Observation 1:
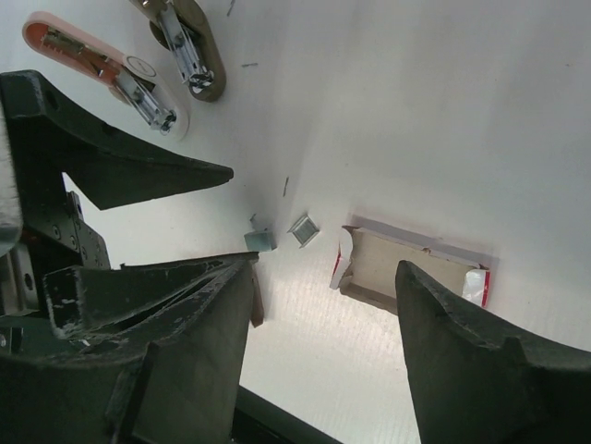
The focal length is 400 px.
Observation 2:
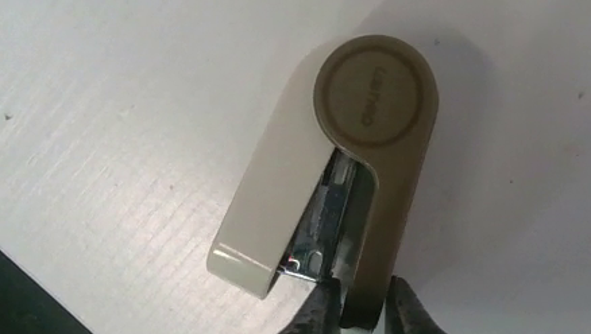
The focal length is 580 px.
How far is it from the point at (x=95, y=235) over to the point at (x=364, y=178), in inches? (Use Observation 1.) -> 5.7
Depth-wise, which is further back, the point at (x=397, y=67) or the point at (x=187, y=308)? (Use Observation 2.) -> point at (x=187, y=308)
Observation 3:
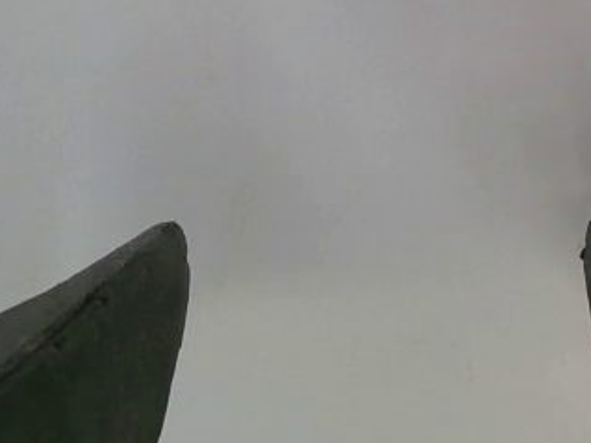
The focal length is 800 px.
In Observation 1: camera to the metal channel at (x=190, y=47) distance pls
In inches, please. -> 10.0
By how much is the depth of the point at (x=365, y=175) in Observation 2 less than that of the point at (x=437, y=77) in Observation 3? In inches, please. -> 7.8
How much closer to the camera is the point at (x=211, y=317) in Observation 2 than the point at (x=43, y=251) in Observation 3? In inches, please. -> 5.8
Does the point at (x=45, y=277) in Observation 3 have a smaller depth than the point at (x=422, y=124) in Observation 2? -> No.
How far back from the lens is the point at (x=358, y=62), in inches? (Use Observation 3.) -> 12.9
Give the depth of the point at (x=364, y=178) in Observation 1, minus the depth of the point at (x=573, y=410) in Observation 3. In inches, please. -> -2.7
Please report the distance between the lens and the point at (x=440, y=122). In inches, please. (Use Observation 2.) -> 5.7
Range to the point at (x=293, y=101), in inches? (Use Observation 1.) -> 9.4
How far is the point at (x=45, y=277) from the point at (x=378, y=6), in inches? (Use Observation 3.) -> 6.7
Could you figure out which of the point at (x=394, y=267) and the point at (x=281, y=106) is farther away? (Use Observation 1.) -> point at (x=281, y=106)
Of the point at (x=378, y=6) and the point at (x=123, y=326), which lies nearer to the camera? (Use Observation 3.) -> point at (x=123, y=326)
